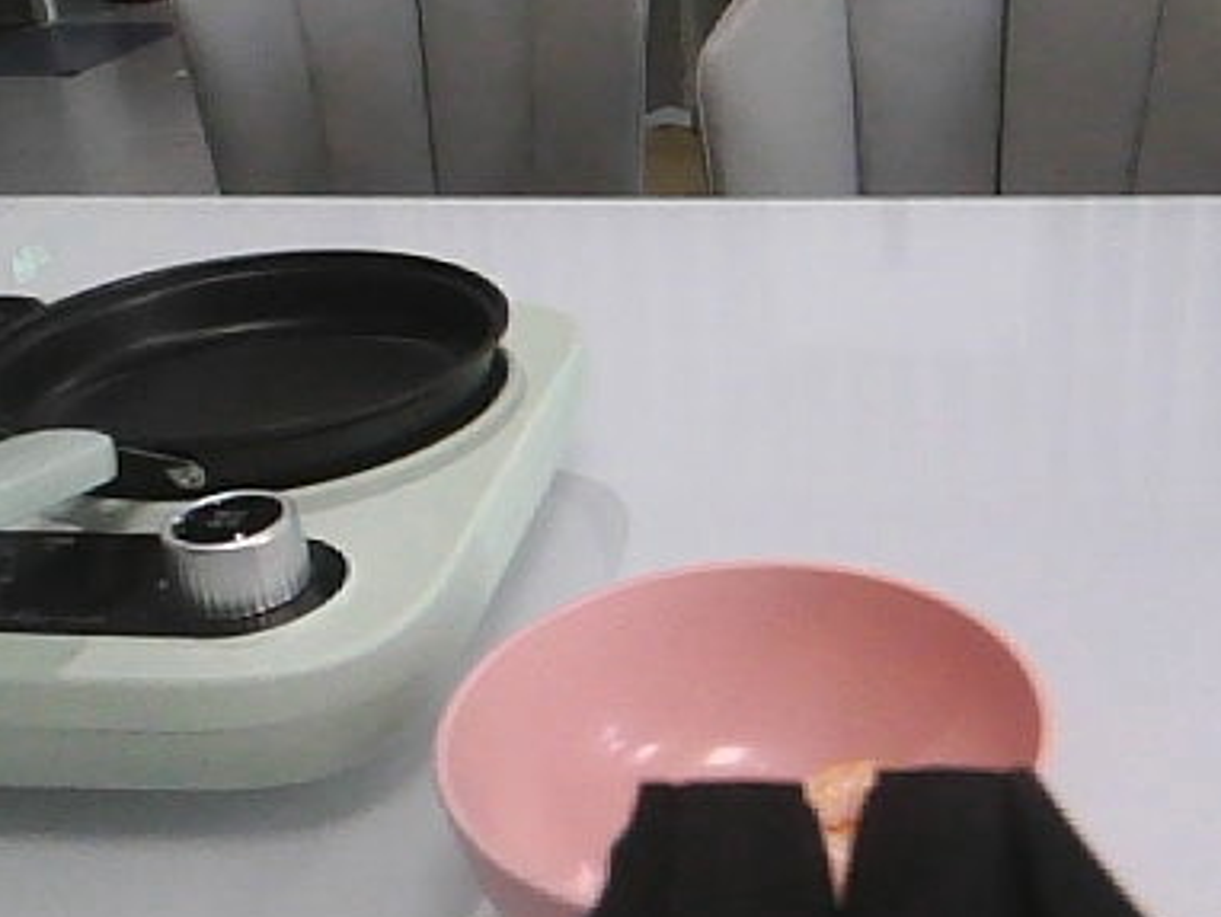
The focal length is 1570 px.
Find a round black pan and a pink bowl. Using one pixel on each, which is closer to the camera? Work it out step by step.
Round black pan: pixel (289, 365), depth: about 53.8 cm
Pink bowl: pixel (752, 669), depth: about 39.3 cm
Depths: 39.3 < 53.8
Answer: pink bowl
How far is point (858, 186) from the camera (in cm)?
133.2
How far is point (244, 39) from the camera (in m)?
1.648
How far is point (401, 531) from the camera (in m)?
0.420
